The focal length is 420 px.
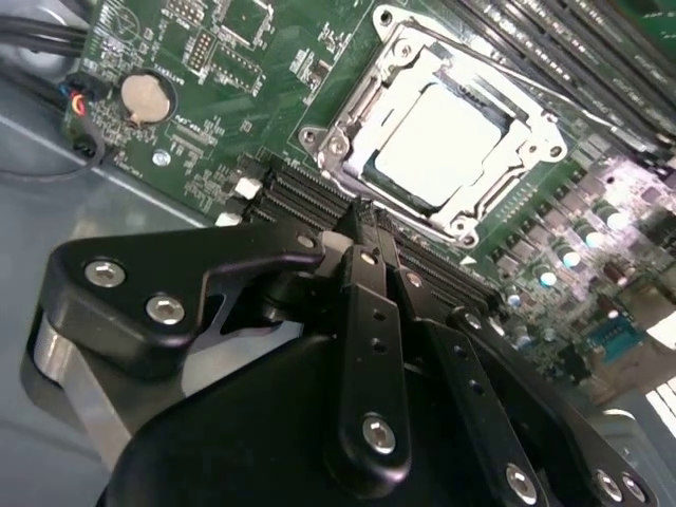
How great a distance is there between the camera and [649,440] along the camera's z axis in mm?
200

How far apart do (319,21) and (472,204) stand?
4.01 inches

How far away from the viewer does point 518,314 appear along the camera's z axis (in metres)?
0.235

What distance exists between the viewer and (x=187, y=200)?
0.204 meters

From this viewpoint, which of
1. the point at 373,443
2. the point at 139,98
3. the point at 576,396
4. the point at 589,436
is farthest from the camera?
the point at 576,396

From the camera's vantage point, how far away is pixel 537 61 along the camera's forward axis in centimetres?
16.4

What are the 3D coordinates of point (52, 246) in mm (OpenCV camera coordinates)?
(-101, -2, 148)

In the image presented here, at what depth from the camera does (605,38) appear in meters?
0.158

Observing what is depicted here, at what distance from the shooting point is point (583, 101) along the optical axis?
0.170m

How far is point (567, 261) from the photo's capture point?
0.674ft

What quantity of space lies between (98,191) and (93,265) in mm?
131

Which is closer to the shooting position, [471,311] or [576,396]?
[471,311]

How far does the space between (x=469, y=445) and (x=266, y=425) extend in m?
0.034

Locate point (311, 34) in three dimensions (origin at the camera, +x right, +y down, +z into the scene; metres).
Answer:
(-0.010, -0.085, 0.163)

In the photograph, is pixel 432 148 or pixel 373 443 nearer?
pixel 373 443

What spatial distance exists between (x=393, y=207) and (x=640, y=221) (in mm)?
120

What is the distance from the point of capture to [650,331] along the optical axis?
20.1cm

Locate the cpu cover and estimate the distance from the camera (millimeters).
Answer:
(343, 132), 178 millimeters
